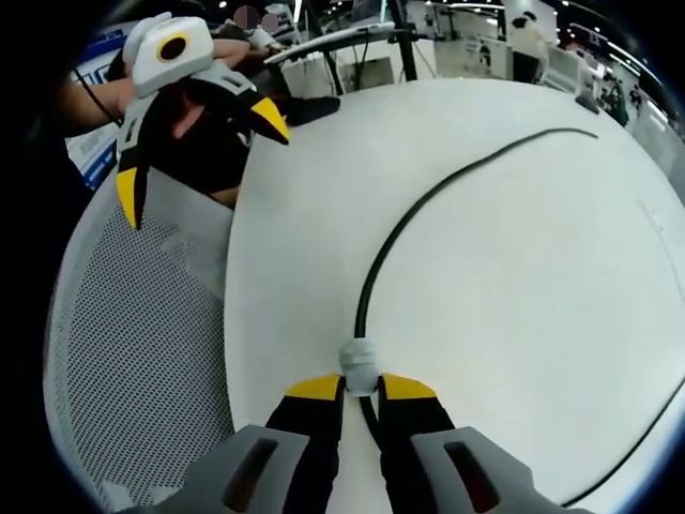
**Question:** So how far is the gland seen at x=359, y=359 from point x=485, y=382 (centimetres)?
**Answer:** About 7.9cm.

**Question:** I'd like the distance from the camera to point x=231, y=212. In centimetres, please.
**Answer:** About 24.9cm.

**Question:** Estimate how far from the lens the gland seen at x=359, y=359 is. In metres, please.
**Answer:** About 0.114m.

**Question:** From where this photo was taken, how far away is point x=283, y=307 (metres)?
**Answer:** About 0.162m.

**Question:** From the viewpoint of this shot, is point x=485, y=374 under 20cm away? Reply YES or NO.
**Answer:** YES.

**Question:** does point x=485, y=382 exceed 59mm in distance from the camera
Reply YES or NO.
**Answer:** YES.

